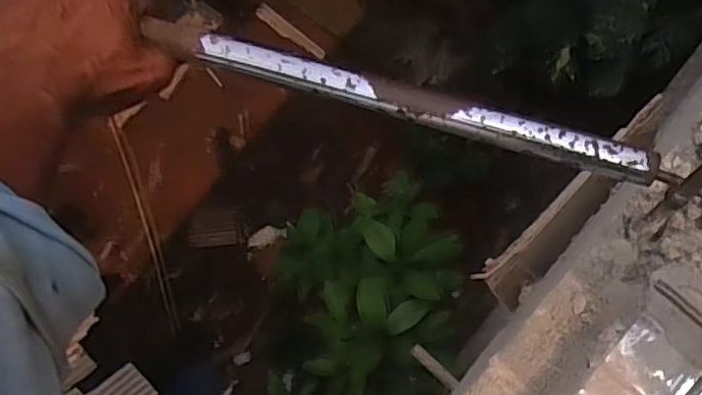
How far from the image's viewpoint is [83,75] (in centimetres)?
43.6

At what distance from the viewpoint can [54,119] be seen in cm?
40.5

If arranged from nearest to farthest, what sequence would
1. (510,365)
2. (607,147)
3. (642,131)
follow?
(607,147)
(510,365)
(642,131)

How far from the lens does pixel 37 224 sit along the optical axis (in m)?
0.326

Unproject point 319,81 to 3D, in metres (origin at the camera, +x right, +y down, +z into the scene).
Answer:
(-0.015, -0.078, 0.457)

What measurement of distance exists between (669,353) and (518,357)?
12.3 cm

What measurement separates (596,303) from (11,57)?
1.419 feet

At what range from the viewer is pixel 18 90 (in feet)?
1.331

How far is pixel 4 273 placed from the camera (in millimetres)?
300

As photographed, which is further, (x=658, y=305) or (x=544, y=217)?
(x=544, y=217)

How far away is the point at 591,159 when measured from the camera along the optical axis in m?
0.418

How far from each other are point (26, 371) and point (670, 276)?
1.357 ft

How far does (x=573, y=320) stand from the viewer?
1.595 feet

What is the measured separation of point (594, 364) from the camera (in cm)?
43.5

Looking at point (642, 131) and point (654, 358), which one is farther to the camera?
point (642, 131)

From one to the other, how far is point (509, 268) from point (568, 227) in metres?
0.097

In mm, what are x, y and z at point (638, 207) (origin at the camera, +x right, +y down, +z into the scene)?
(251, 7, 503)

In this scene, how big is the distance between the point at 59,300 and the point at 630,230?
0.414 meters

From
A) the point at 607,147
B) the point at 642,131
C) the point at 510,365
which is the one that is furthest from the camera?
the point at 642,131

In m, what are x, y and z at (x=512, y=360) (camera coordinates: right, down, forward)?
(0.137, 0.137, 0.493)

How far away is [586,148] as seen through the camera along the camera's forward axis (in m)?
0.417

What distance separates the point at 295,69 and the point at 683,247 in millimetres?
324
